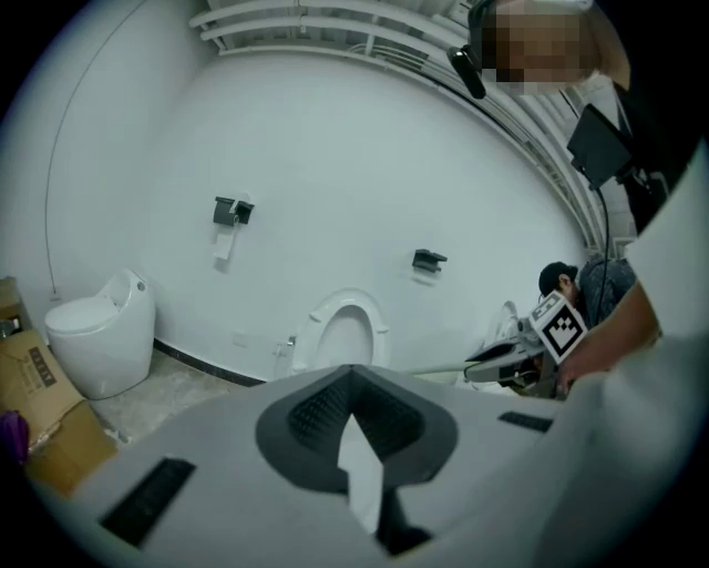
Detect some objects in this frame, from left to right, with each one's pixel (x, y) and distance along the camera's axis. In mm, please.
- white toilet paper: [225, 239]; 736 mm
- black toilet paper holder: [226, 214]; 680 mm
- white toilet: [349, 326]; 642 mm
- black toilet paper holder: [424, 260]; 933 mm
- white toilet: [503, 325]; 763 mm

